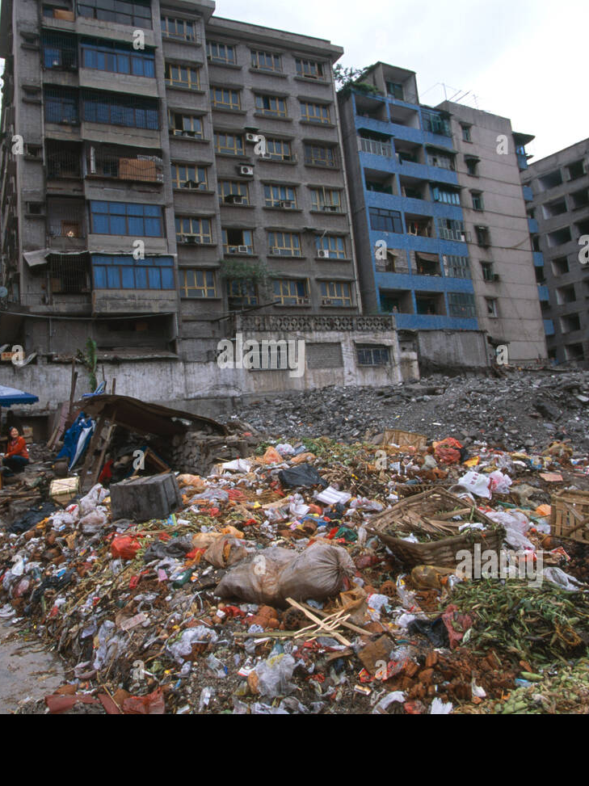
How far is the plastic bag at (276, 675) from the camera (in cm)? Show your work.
Edge pixels: (250, 674), (293, 674)
Real span: about 25.7 cm
Apparent span = 293 - 250 = 43 px
Focal length: about 520 px
Depth = focal length * real span / apparent span = 520 * 25.7 / 43 = 310.8 cm
